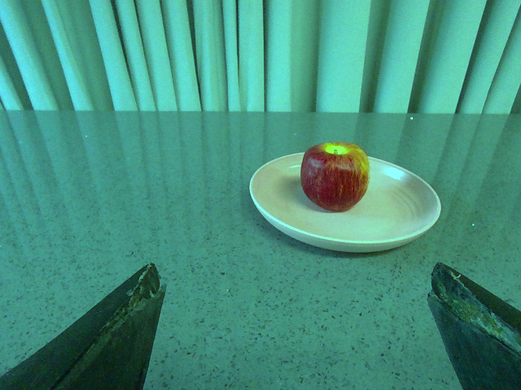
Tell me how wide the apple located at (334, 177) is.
about 0.068 m
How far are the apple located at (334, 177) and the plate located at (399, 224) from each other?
about 0.084 m
